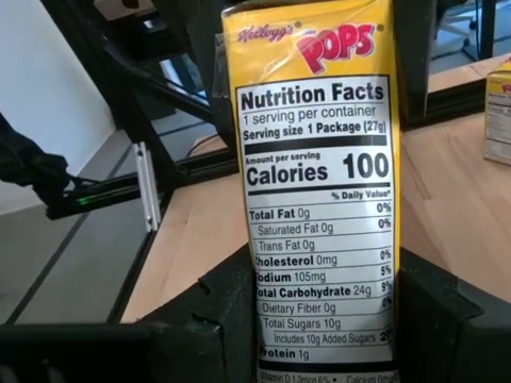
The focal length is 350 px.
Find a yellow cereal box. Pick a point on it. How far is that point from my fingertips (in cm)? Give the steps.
Where the fingertips would meet: at (322, 251), depth: about 10.9 cm
Yellow cereal box: at (311, 49), depth: about 7.9 cm
Ahead = object depth - fingertip depth = 7.9 - 10.9 = -3.0 cm
Right of the fingertips: about -0.5 cm
Down from the fingertips: about -5.1 cm
Distance = sqrt(ahead^2 + right^2 + down^2) = sqrt((-3.0)^2 + (-0.5)^2 + (-5.1)^2) = 5.9 cm
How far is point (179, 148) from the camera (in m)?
0.774
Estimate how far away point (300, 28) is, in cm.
7.8
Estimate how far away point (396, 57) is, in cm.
8.0
